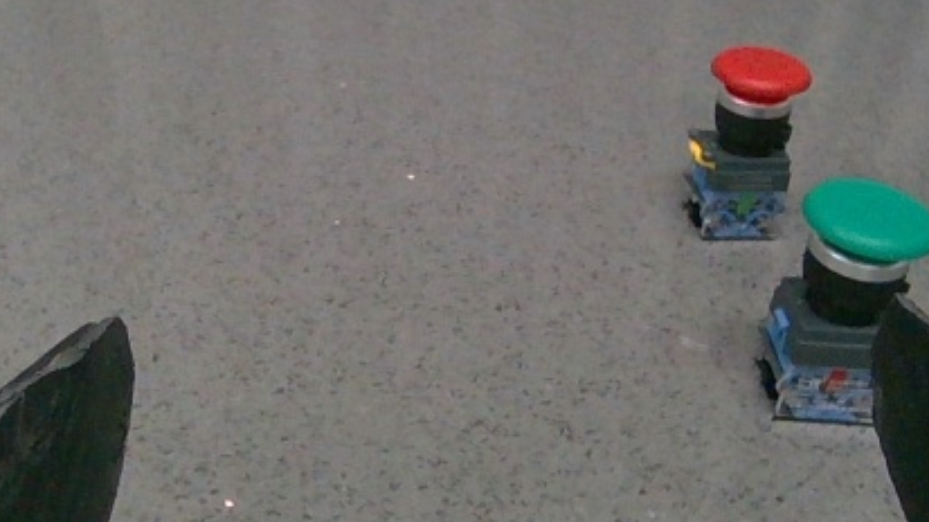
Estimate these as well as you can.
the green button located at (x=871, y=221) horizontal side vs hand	Right
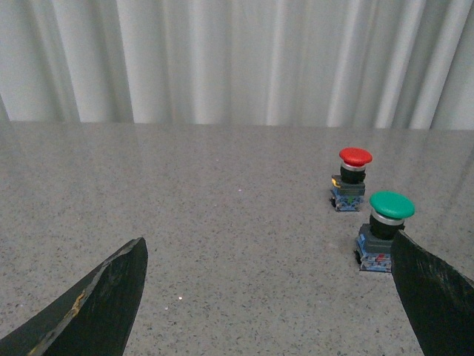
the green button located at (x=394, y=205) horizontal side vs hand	Right
